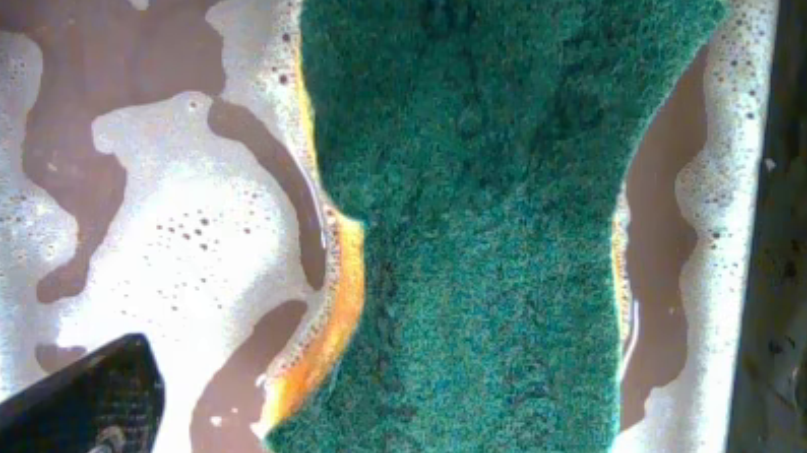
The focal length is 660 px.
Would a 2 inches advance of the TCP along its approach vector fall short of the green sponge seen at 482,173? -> no
